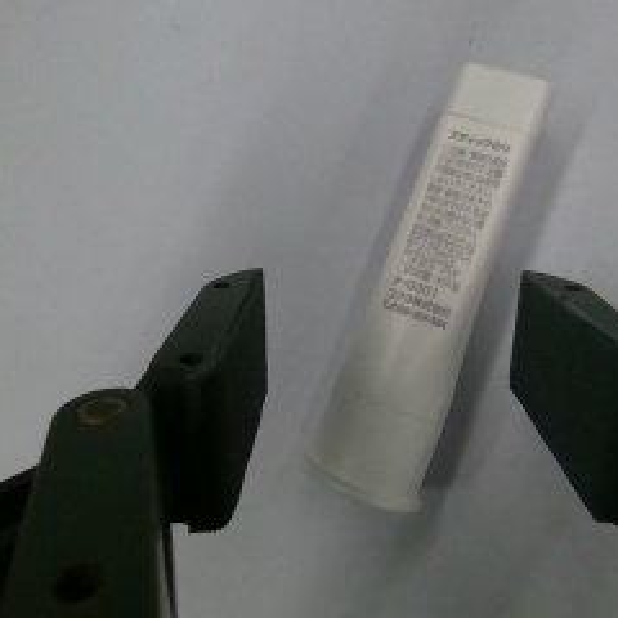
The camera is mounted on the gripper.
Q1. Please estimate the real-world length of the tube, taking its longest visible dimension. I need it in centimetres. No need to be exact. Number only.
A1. 9

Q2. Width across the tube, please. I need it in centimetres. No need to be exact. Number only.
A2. 2

